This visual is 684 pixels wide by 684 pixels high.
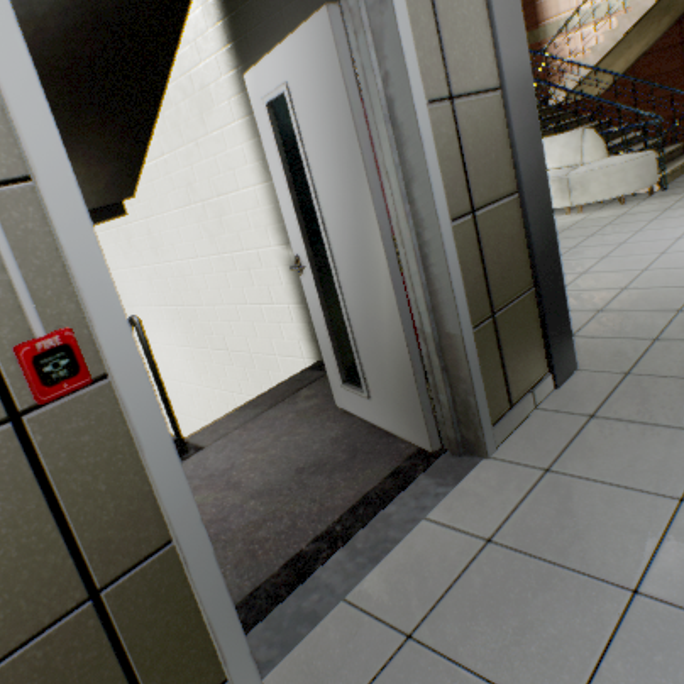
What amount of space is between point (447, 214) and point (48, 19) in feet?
9.80

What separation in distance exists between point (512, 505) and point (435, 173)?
4.56 feet

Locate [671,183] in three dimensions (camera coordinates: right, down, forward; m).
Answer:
(4.86, -2.36, 8.15)

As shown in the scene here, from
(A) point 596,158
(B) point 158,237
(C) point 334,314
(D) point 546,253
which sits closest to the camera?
(D) point 546,253

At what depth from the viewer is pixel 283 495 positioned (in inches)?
108

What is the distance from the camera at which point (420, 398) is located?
2.66 metres

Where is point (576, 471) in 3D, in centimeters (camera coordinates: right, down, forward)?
(98, 54, 235)

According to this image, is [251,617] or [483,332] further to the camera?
[483,332]

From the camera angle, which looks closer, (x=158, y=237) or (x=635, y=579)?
(x=635, y=579)

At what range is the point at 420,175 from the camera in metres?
2.23

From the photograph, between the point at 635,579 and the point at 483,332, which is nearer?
the point at 635,579

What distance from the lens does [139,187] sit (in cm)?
552

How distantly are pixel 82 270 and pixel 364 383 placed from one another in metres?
1.99

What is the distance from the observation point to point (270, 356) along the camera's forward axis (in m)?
5.06

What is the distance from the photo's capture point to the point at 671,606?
65.3 inches

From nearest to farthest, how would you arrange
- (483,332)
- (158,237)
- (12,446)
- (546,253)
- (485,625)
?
(12,446), (485,625), (483,332), (546,253), (158,237)

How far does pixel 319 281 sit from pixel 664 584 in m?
2.12

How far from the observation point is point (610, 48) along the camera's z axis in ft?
34.1

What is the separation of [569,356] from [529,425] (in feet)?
2.06

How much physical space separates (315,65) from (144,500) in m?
1.93

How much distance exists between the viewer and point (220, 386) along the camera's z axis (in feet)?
19.6

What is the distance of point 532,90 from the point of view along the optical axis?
277 cm

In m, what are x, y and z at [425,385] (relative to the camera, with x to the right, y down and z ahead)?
(0.40, 0.20, 2.67)
